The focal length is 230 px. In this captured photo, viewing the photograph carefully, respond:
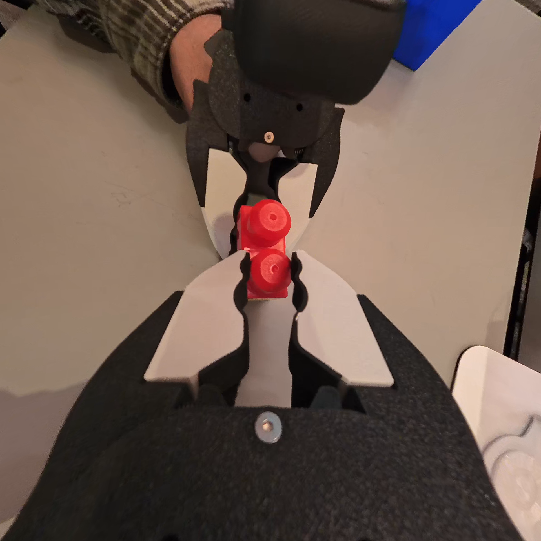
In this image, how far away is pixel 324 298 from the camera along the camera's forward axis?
0.092 meters

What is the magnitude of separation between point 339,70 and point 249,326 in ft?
0.611

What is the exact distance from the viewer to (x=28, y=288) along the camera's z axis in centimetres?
17.9

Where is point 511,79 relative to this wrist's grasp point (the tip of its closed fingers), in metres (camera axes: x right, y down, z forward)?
(0.341, -0.262, 0.178)

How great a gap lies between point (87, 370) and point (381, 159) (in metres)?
0.350

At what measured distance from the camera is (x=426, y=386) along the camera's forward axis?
6.1cm

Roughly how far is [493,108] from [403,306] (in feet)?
1.021

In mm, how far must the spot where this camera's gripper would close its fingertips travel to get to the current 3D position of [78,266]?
166

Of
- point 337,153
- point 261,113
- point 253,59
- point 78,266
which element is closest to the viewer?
point 253,59

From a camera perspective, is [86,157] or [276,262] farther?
[86,157]

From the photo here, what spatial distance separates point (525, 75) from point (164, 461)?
57.8cm

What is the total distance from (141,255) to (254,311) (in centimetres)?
11.0

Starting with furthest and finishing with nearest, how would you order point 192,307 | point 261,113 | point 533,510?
1. point 533,510
2. point 261,113
3. point 192,307

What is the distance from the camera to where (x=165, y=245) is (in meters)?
0.204

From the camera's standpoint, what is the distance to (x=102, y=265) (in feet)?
0.629

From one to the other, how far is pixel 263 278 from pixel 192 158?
9.0 centimetres

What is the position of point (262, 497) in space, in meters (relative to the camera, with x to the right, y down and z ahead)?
(-0.001, 0.040, 0.040)

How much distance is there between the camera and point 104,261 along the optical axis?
0.193 m

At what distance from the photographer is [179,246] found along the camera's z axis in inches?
8.10

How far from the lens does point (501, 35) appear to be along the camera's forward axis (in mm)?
333

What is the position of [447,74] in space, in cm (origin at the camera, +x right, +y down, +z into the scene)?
(23.3, -25.9, 30.0)

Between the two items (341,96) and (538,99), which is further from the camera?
(538,99)

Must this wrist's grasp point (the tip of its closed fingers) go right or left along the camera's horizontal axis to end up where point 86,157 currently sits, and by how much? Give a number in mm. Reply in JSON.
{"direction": "left", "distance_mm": 165}

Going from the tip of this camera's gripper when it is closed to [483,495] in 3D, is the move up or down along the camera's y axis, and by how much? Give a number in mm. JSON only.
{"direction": "down", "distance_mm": 53}

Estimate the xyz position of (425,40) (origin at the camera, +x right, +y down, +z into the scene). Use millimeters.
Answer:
(176, -261, 258)

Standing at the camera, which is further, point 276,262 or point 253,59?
point 276,262

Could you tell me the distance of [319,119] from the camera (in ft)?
0.448
